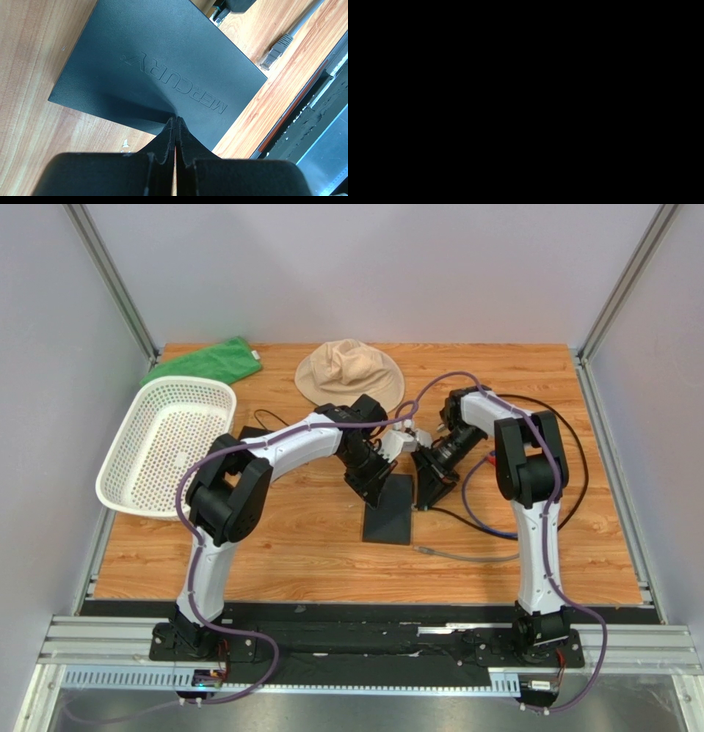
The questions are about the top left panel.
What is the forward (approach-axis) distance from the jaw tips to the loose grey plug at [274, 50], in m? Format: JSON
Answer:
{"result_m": 0.084}
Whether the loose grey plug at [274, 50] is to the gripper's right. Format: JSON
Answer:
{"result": true}
